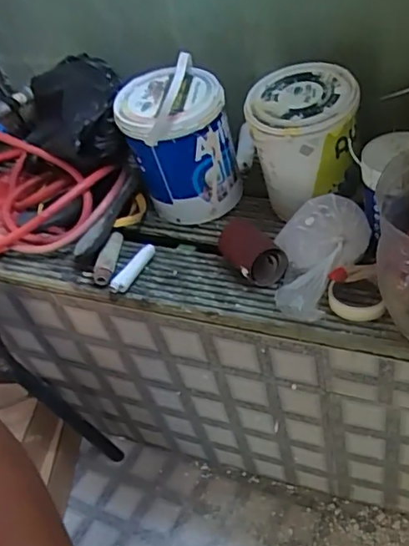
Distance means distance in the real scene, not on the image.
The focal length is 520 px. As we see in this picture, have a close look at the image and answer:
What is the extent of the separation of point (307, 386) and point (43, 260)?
1.641 feet

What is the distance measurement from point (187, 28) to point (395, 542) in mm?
1019

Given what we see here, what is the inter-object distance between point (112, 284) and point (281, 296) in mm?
275

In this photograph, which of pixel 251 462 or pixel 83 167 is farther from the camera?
pixel 251 462

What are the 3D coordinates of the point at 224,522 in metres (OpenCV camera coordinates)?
(0.042, 0.534, 1.059)

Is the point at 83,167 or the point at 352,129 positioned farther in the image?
the point at 83,167

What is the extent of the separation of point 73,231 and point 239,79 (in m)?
0.392

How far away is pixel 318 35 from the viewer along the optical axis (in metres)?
0.883

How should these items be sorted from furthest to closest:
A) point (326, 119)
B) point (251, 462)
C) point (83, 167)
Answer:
point (251, 462) > point (83, 167) > point (326, 119)

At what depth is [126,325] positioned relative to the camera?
36.01 inches

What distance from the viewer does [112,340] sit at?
0.971m

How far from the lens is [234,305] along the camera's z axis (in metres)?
0.808

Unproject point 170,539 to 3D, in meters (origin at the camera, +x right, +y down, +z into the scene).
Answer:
(-0.070, 0.566, 1.061)

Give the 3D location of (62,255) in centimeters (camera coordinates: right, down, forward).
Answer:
(-23.2, -1.8, 97.5)

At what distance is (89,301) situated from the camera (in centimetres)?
91.3

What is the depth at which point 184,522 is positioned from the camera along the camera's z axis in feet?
3.552

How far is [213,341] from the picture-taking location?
837 mm

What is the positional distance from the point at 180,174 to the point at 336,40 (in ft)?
1.066

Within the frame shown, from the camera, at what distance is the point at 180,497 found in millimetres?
1127

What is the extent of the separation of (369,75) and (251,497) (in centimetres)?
84.9

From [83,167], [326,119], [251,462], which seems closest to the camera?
[326,119]

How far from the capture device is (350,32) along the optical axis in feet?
2.773

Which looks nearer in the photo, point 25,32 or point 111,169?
point 111,169
